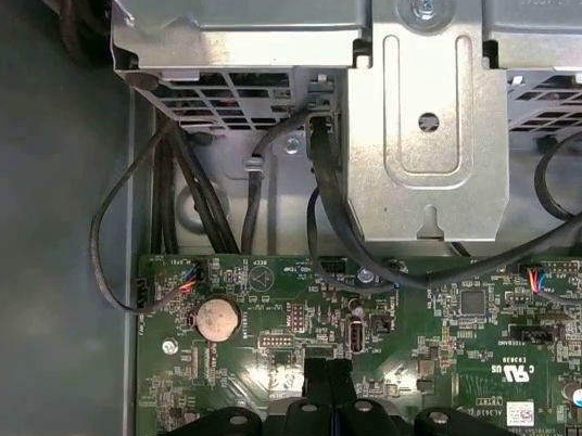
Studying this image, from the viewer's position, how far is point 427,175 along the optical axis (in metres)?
0.127

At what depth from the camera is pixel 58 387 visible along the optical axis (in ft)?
0.487

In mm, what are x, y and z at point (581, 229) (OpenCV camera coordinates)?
(148, 6, 214)

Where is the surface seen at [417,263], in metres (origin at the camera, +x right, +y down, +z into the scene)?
(0.061, 0.022, 0.207)

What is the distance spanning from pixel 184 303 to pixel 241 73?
120 mm

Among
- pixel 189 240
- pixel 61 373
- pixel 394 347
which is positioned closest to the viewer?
pixel 61 373

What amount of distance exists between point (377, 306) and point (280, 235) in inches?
2.36

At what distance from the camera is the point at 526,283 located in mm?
205

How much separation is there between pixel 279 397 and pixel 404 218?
12.4cm

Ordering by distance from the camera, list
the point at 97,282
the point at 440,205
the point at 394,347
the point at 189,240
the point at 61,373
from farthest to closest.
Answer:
1. the point at 189,240
2. the point at 394,347
3. the point at 97,282
4. the point at 61,373
5. the point at 440,205

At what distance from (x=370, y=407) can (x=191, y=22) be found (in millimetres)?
123

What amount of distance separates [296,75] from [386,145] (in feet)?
0.125

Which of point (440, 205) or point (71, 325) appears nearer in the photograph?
point (440, 205)

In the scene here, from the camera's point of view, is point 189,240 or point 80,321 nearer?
point 80,321

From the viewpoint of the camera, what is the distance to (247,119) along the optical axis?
0.645ft

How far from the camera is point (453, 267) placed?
20.5 centimetres

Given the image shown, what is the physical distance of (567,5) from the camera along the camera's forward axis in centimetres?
12.7

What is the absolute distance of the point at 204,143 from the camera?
0.229 m

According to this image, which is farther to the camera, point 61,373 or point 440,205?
point 61,373

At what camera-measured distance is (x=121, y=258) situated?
0.197 metres

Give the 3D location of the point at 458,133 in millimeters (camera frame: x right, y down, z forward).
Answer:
(50, -25, 127)

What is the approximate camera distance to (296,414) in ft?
0.350

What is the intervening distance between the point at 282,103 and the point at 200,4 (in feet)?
0.165
